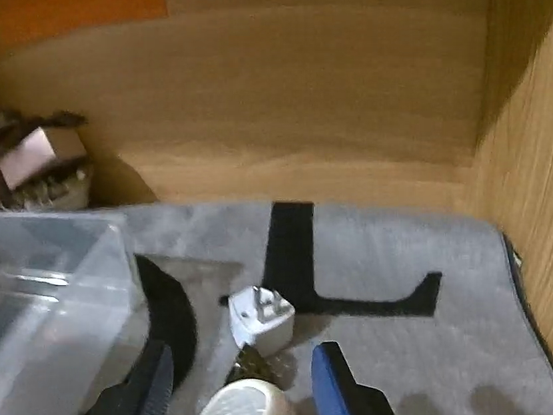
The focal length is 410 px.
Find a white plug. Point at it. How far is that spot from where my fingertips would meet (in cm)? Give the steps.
Where the fingertips would meet: at (244, 366), depth ≈ 12.9 cm
White plug: at (260, 326), depth ≈ 25.0 cm
Forward = object depth - fingertip depth = 25.0 - 12.9 = 12.1 cm
Right of the fingertips ≈ 1.1 cm
Down from the fingertips ≈ 0.8 cm
Distance = √(forward² + right² + down²) = √(12.1² + 1.1² + 0.8²) = 12.2 cm
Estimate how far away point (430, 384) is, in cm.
22.9
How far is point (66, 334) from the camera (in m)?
0.28
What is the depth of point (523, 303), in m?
0.27
